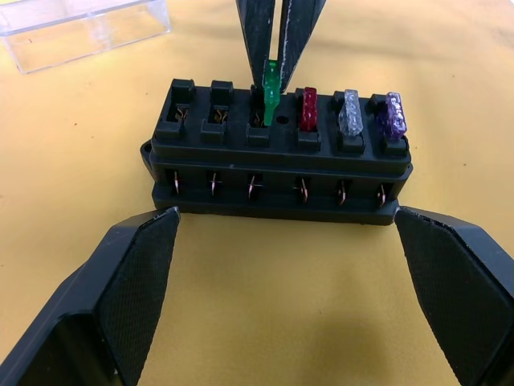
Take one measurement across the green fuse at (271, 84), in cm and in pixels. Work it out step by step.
Actual size ~ 2.0 cm
Endpoints: (271, 59), (271, 121)
Apparent size = 121 - 59 = 62 px
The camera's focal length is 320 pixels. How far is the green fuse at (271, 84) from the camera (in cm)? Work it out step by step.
Depth = focal length * actual size / apparent size = 320 * 2.0 / 62 = 10.3 cm
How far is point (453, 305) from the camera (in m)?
0.070
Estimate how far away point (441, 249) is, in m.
0.075
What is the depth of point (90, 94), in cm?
16.6
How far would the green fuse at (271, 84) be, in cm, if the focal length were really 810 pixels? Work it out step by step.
Depth = focal length * actual size / apparent size = 810 * 2.0 / 62 = 26.1 cm
